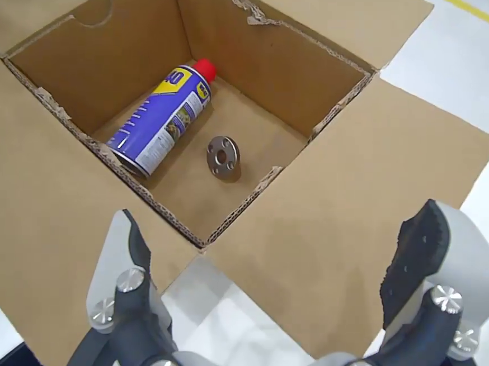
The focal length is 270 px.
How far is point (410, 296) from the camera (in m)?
0.078
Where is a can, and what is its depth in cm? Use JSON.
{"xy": [163, 117], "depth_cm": 33.7}
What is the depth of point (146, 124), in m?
0.328
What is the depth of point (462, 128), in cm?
22.1
